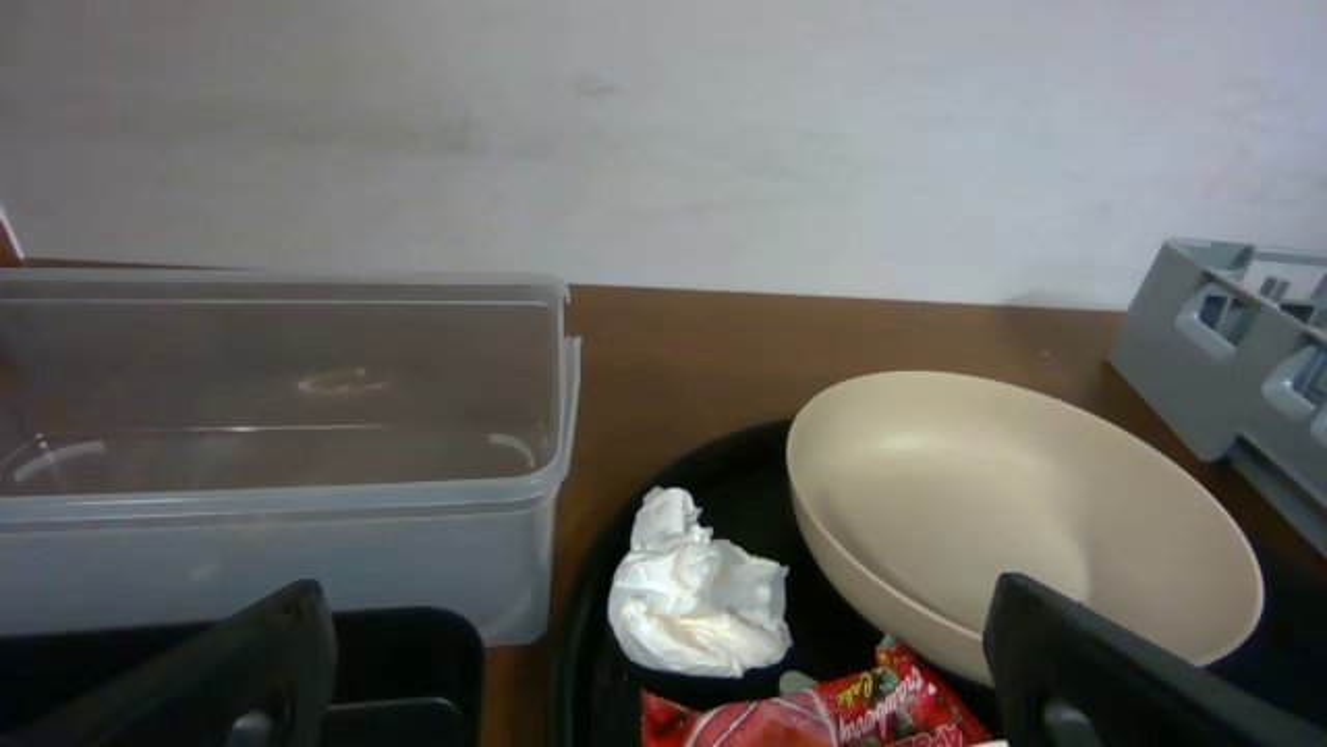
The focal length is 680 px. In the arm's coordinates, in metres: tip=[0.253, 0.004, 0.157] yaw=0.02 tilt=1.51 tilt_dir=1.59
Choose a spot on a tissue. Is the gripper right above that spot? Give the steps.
Tissue: pixel (701, 611)
Going straight down, the gripper lands: below the image
Offset right in the image ≈ 0.024 m
Offset up in the image ≈ 0.135 m
Image right, in the arm's axes = (cos(yaw), sin(yaw)) = (cos(0.02), sin(0.02)) = (1.000, 0.020)
Image up, in the arm's axes = (-sin(yaw), cos(yaw)) = (-0.020, 1.000)
Move = offset right × image right + offset up × image up = 0.024 × (1.000, 0.020) + 0.135 × (-0.020, 1.000) = (0.021, 0.135) m
Target = tip + move = (0.253, 0.004) + (0.021, 0.135) = (0.274, 0.139) m
Length of the move = √(0.021² + 0.135²) = 0.137 m
Lined up (within 0.02 m)? 0.137 ≥ 0.02, so no
